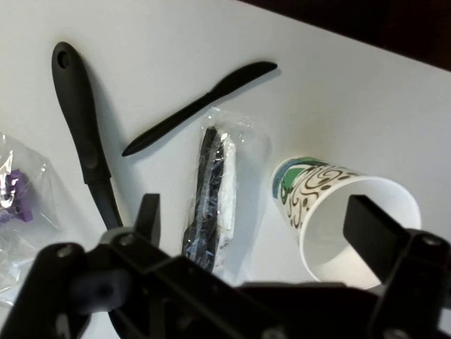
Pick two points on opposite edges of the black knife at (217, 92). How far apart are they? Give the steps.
True span ≈ 15.3 cm
Opposite edges: (125, 149), (268, 62)
Apparent span = √((268 - 125)² + (149 - 62)²) = 167 px
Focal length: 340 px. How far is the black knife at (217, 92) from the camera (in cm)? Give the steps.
Distance = focal length × true span / apparent span = 340 × 15.3 / 167 = 31.1 cm
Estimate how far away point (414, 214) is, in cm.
24.0
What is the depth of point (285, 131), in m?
0.338
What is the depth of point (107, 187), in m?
0.302
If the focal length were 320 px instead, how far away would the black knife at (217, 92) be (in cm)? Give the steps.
Distance = focal length × true span / apparent span = 320 × 15.3 / 167 = 29.3 cm
